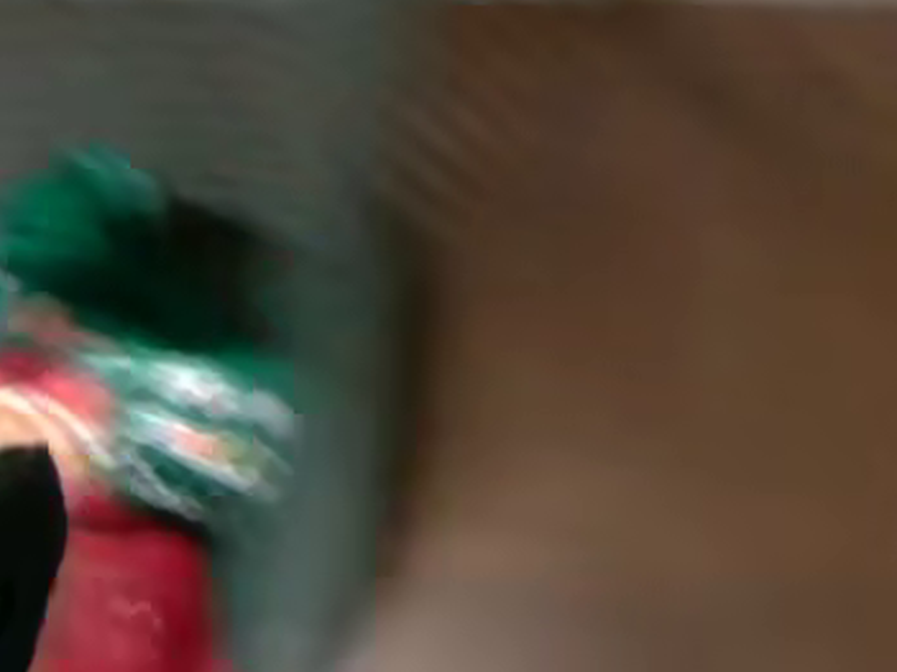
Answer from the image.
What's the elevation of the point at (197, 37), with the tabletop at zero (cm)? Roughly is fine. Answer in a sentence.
It's 2 centimetres up.
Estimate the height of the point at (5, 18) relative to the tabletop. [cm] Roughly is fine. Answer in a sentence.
Its height is 2 centimetres.
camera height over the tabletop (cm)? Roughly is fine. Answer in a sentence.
The camera is at 45 centimetres.
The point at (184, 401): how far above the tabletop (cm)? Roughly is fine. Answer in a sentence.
Its height is 10 centimetres.
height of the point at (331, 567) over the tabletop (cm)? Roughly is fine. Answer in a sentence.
It's 4 centimetres up.
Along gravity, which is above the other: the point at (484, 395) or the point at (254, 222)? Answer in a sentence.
The point at (254, 222) is higher.
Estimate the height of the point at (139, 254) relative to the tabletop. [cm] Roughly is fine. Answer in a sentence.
It's 8 centimetres up.
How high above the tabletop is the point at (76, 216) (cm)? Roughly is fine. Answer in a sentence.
It's 9 centimetres up.
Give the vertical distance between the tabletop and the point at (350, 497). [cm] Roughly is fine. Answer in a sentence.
It's 5 centimetres up.
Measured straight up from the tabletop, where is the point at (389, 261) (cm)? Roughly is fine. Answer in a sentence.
It's 0 centimetres up.
